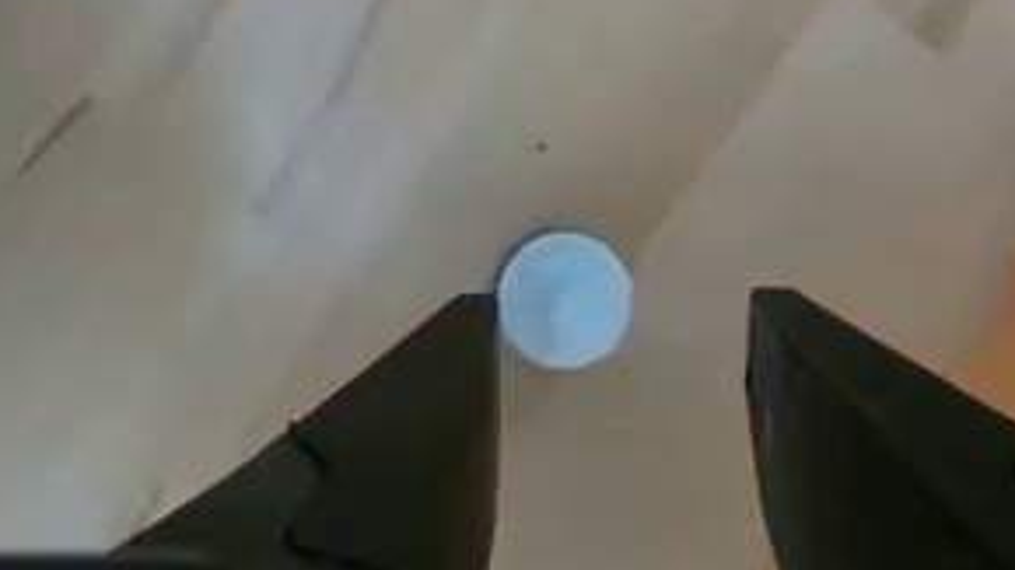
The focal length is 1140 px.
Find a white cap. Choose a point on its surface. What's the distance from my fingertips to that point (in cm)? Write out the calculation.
Where the fingertips would meet: pixel (634, 350), depth ≈ 11.0 cm
White cap: pixel (565, 278), depth ≈ 17.3 cm
Forward = object depth - fingertip depth = 17.3 - 11.0 = 6.3 cm
Right of the fingertips ≈ -0.5 cm
Down from the fingertips ≈ 0.0 cm
Straight-line distance = √(forward² + right² + down²) = √(6.3² + (-0.5)² + 0.0²) = 6.3 cm
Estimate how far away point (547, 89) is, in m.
0.18
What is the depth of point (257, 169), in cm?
17.9
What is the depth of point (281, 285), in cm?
17.9
